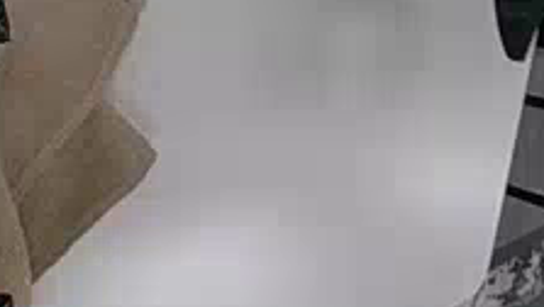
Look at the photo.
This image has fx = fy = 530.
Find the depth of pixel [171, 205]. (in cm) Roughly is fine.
40
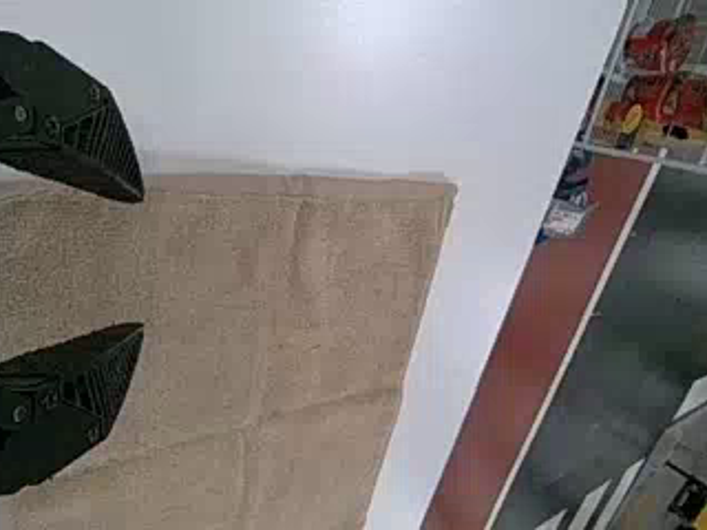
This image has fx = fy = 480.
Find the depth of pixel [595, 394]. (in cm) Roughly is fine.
355
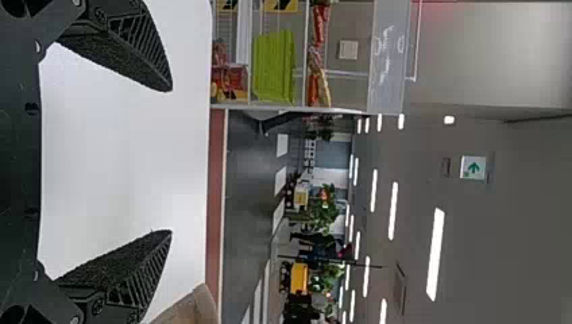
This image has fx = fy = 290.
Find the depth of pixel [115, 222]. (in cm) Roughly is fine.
32
